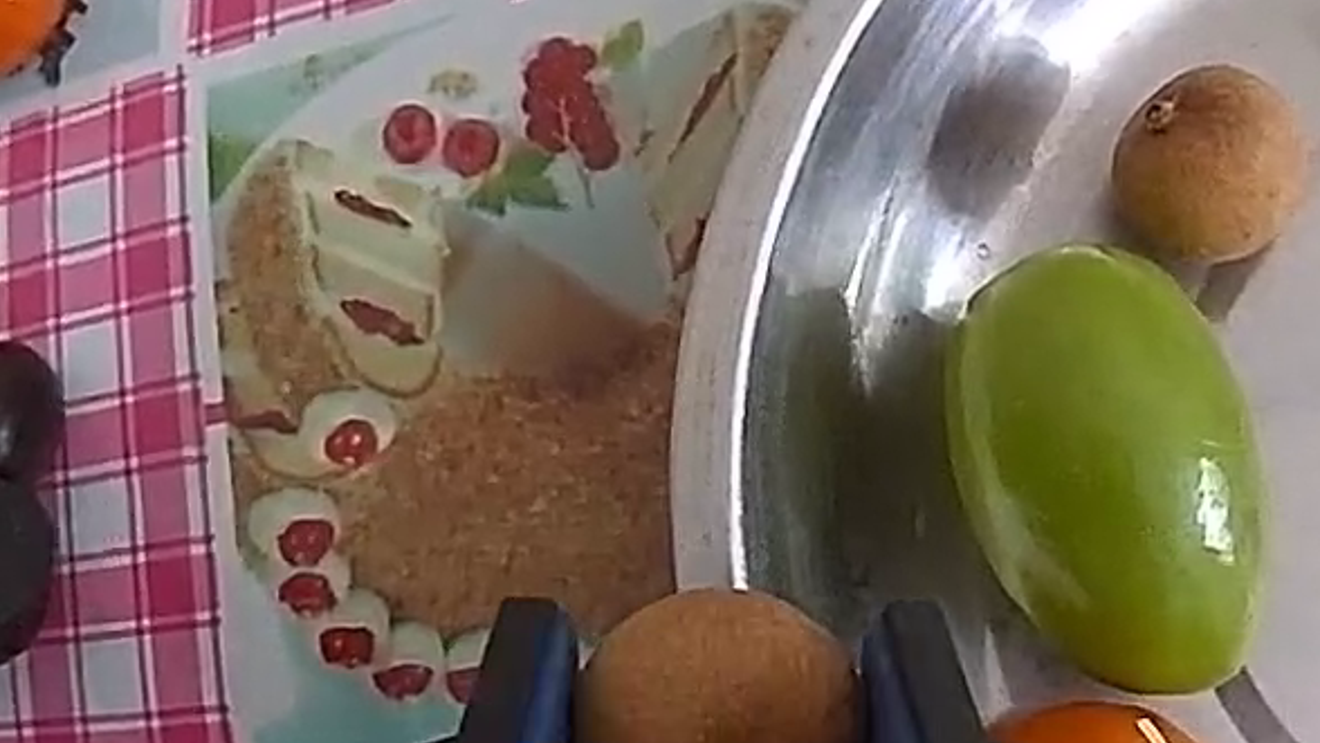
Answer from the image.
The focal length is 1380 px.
**I'm about to grab the large green fruit near [1107, 472]. How wide is it, in cm?**
3.5

**Is it the brown fruit near [721, 726] or the large green fruit near [1107, 472] that's closer to the camera?**
brown fruit

**Distance of the large green fruit near [1107, 472] relative to the brown fruit near [721, 726], in cm?**
6.2

